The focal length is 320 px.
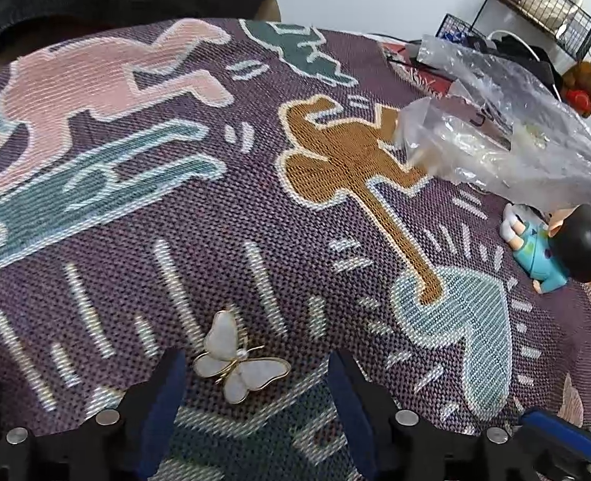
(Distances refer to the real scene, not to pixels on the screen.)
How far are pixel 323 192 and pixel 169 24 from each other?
21.9 cm

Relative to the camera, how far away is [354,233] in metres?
0.197

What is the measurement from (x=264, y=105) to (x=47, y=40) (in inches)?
13.45

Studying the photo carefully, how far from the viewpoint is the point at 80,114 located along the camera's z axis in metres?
0.194

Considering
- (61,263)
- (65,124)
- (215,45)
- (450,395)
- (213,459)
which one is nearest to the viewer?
(213,459)

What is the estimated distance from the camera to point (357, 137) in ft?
0.830

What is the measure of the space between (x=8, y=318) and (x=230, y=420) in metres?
0.123

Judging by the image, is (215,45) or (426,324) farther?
(215,45)

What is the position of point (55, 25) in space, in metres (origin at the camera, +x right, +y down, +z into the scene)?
(-0.301, -0.303, 0.270)

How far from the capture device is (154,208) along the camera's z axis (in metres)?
0.167

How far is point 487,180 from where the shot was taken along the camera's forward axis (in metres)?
0.215

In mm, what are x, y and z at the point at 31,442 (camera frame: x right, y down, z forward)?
(-65, 50, 48)

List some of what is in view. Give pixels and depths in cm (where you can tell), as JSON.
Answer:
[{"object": "patterned woven cloth", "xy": [199, 198], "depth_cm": 17.9}, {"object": "crumpled clear plastic bag", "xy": [510, 141]}]

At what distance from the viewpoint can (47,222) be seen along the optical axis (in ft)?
0.468

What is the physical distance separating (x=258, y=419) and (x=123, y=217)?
12.6cm

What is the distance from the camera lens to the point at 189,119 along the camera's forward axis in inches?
8.47

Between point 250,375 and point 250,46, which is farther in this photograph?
point 250,46

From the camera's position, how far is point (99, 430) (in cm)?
6.0
